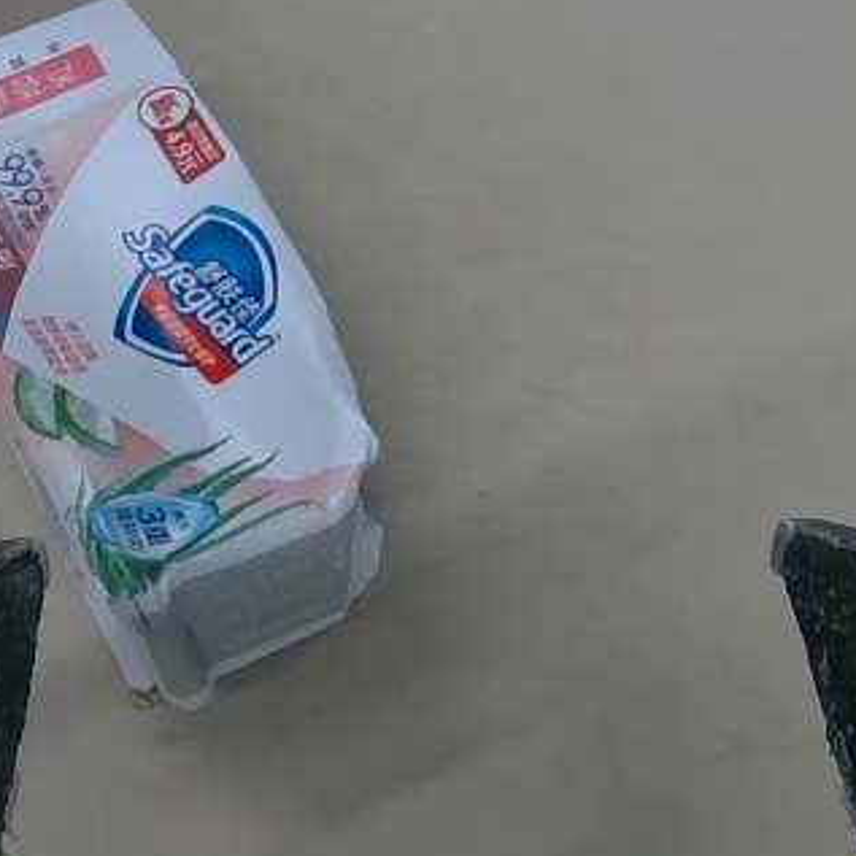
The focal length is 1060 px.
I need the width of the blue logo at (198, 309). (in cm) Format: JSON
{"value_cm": 2.3}
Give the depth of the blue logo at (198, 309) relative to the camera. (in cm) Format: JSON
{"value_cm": 16.6}
